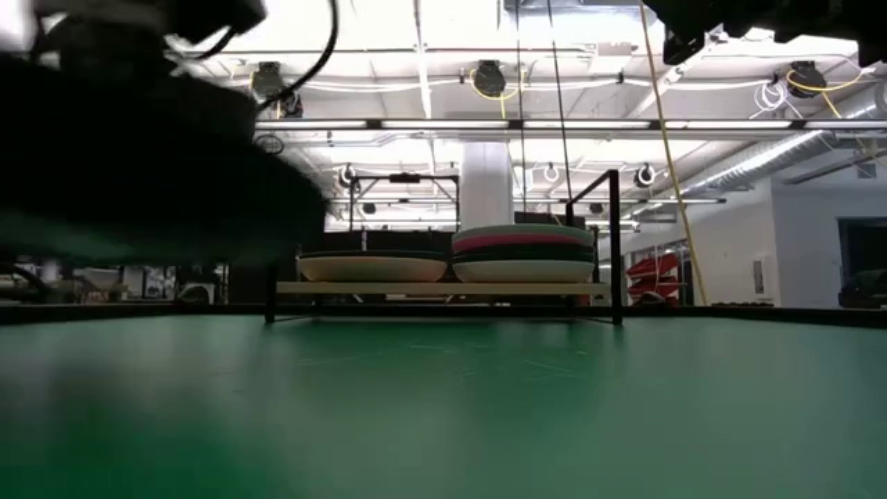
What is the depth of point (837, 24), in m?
0.354
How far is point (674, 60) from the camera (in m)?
0.429
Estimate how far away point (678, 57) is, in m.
0.423
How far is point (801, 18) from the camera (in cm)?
35.0
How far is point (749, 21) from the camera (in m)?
0.357
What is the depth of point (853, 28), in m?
0.357
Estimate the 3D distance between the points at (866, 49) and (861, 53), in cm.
0.5
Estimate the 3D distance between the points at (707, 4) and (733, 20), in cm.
2.5
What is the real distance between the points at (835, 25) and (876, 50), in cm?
4.3
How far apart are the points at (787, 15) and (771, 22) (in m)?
0.011
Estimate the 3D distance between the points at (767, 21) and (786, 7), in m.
0.015
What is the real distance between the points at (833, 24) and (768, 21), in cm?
5.0
